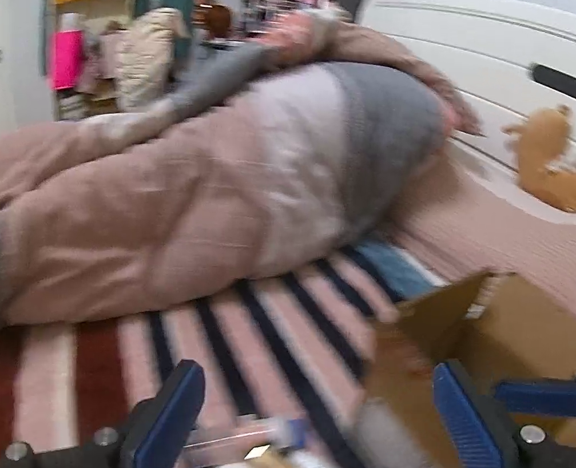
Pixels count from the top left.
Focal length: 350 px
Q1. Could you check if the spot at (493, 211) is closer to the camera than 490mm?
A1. No

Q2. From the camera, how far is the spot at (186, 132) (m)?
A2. Approximately 0.446m

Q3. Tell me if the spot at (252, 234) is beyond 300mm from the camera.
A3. Yes

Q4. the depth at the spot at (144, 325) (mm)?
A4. Approximately 432mm

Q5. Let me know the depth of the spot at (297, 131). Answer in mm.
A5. Approximately 483mm

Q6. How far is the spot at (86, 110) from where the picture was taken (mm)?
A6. Approximately 2163mm

